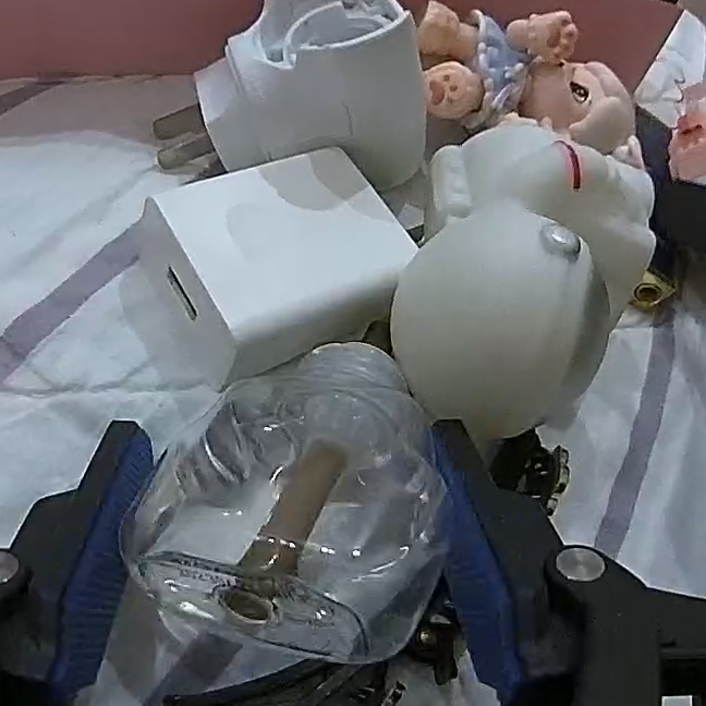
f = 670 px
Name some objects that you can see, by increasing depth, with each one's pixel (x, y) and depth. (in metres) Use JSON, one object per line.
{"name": "clear plastic container", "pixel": [302, 514], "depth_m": 0.094}
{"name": "white round figurine", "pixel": [537, 241], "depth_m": 0.111}
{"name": "white power adapter", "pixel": [267, 265], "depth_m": 0.131}
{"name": "small baby doll", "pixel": [477, 71], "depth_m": 0.176}

